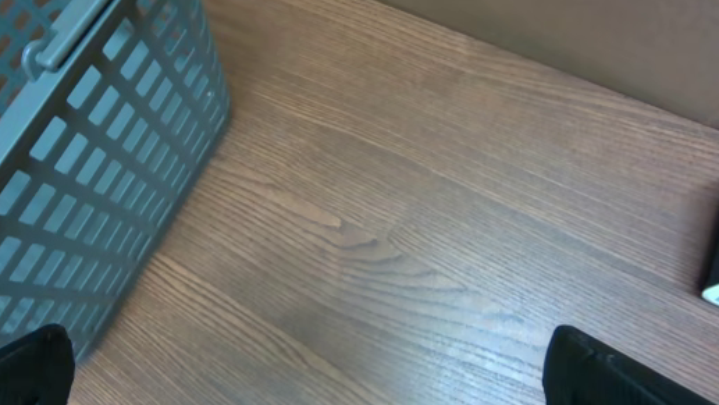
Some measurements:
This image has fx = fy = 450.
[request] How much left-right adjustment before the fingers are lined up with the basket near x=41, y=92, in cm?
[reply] 12.8 cm to the left.
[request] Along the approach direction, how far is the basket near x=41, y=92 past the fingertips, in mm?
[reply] About 151 mm.
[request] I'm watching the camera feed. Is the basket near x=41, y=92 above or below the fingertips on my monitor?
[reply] Above.
